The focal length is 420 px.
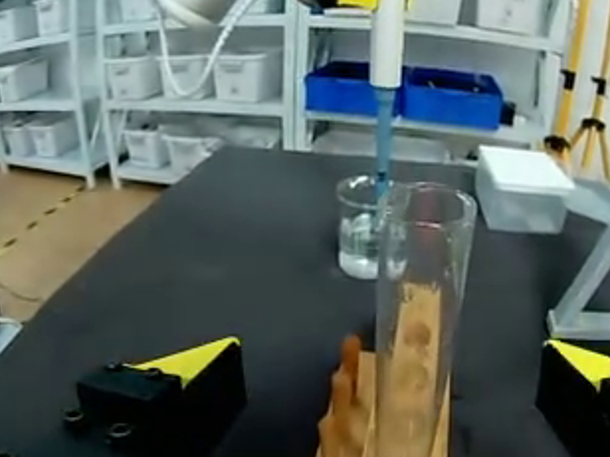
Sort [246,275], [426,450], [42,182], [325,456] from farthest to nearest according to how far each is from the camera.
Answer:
[42,182]
[246,275]
[325,456]
[426,450]

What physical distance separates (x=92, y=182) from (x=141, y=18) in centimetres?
105.5

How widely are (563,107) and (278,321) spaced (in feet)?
5.213

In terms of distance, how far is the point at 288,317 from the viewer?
1.165 ft

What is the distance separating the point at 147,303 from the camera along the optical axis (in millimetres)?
371

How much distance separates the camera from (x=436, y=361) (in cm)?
9.8

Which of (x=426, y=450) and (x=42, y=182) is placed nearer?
(x=426, y=450)

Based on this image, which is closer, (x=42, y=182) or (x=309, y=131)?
(x=309, y=131)

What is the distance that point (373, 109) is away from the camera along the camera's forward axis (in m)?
1.693

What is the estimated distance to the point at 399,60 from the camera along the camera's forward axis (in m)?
0.307

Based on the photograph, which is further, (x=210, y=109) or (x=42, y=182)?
(x=42, y=182)

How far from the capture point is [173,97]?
203.3cm

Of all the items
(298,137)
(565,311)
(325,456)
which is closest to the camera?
(325,456)

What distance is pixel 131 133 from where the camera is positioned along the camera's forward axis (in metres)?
2.243

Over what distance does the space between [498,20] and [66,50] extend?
2.943 m

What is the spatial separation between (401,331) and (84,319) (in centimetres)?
34.9

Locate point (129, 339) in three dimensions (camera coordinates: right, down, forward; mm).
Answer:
(-154, 95, 330)

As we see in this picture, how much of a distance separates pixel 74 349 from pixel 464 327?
339mm

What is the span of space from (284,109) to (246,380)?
169.5 cm

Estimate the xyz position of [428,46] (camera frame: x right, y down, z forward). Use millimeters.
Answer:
(634, -978, 2016)

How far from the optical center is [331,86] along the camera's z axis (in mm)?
1685

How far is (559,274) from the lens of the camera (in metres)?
0.379

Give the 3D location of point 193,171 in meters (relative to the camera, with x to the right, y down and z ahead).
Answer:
(-0.178, -0.086, 0.638)
